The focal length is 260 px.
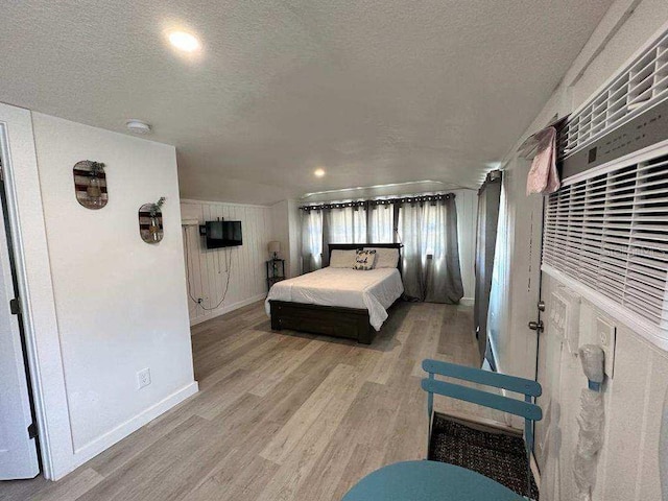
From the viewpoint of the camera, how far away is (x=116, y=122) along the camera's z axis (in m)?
1.64

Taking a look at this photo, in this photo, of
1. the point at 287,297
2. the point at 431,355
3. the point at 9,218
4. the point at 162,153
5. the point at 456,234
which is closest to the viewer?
the point at 9,218

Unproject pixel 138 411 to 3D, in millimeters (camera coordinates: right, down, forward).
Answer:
(-1446, 1192, 1941)

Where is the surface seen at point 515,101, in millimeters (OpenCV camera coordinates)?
(955, -784, 1385)

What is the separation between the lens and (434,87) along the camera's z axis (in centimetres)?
126

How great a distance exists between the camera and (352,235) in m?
5.45

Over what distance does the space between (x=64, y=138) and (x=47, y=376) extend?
1.40 meters

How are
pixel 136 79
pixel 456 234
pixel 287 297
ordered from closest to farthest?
pixel 136 79 → pixel 287 297 → pixel 456 234

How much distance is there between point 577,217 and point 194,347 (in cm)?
372

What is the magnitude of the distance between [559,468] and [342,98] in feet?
6.34

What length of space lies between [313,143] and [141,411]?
2447mm

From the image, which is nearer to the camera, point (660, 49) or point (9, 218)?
point (660, 49)

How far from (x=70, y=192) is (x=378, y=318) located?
115 inches

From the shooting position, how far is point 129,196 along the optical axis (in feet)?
6.15

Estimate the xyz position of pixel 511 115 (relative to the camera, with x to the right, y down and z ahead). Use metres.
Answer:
(1.05, -0.80, 1.55)

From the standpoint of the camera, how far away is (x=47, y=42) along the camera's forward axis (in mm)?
924

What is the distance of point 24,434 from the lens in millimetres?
1528

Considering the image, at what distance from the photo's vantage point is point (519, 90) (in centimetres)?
126

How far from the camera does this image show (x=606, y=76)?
0.81 m

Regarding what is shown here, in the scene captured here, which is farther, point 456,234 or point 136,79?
point 456,234

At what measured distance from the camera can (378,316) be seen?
321 cm

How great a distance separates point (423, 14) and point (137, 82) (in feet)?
4.06
